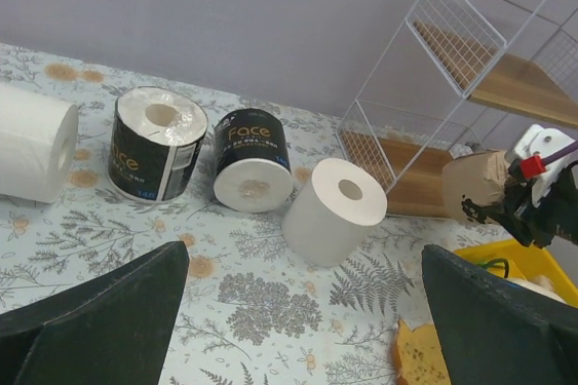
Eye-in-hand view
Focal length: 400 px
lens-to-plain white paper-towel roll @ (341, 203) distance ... 49.3 cm
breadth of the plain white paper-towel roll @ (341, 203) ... 9.9 cm
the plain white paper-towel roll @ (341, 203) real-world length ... 14.5 cm
